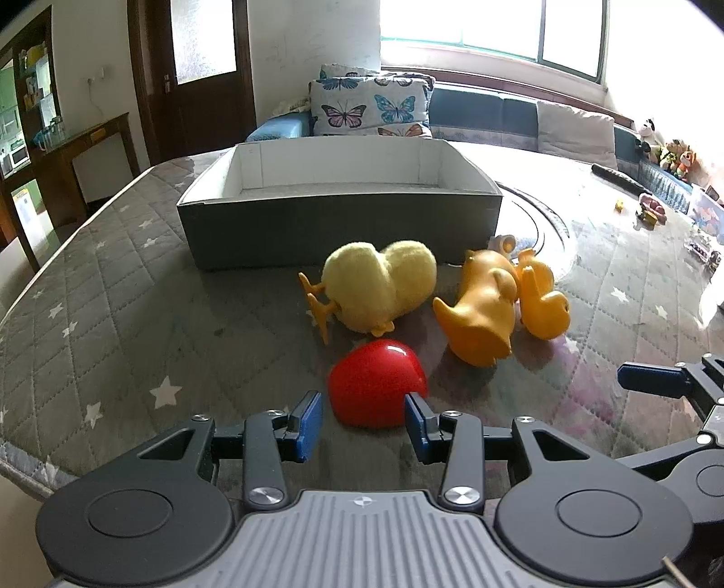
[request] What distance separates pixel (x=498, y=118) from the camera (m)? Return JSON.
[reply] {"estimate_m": 1.64}
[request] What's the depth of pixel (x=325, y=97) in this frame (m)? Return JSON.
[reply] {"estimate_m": 1.44}
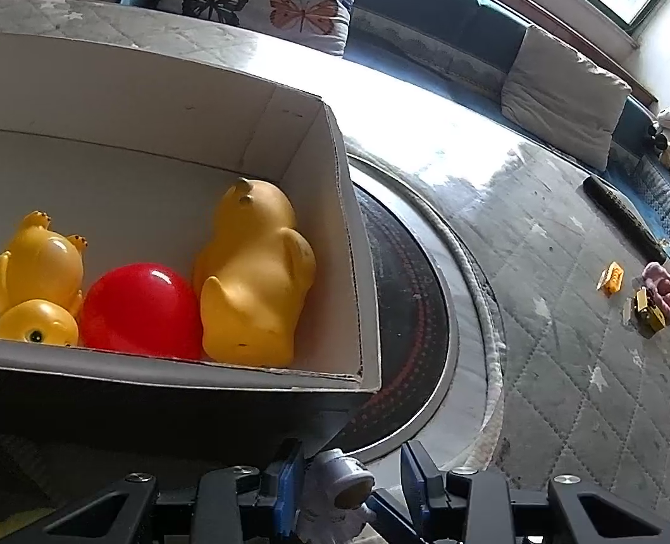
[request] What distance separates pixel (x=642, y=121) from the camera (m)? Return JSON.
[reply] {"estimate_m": 1.95}
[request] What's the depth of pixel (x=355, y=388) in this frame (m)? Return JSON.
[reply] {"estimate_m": 0.14}
